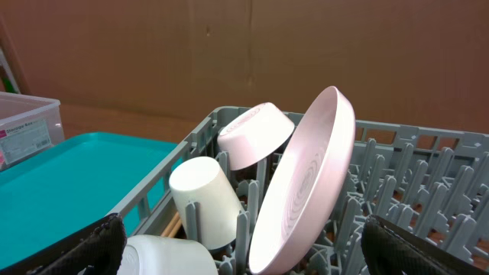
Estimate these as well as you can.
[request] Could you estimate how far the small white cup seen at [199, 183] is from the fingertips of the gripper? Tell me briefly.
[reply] Looks like 0.161 m.
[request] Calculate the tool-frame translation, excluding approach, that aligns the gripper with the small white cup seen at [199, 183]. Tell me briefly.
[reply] The gripper should go 0.044 m left and 0.076 m down.
